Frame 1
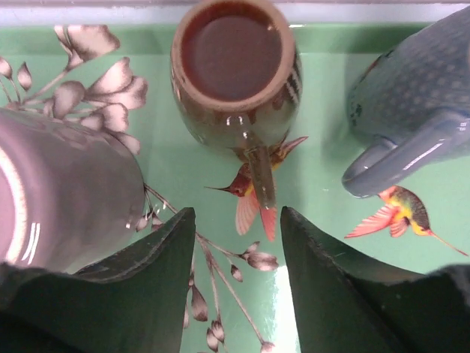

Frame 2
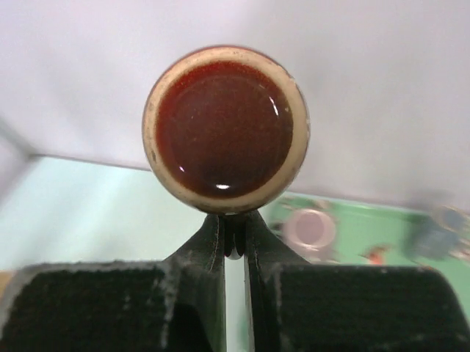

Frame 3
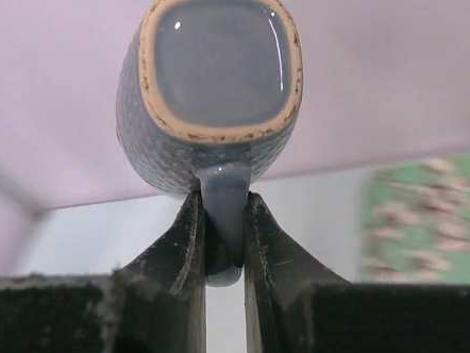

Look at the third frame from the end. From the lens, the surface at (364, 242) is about 18.1 cm away.
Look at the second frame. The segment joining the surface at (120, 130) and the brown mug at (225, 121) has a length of 61.5 cm.
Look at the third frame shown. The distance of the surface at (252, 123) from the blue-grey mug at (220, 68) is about 1.7 cm.
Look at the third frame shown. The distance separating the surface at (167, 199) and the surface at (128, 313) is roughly 74.8 cm.
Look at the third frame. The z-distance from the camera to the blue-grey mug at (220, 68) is 10.9 cm.
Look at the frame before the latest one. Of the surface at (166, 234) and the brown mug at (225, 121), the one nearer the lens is the brown mug at (225, 121).
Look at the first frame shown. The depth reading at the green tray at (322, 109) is 18.1 cm.
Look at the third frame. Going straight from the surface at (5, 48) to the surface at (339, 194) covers 52.4 cm.
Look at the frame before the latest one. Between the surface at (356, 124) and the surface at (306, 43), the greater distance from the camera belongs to the surface at (356, 124).
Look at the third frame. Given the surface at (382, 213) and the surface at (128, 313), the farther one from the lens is the surface at (382, 213).
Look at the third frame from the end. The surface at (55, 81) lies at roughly 19.1 cm from the camera.
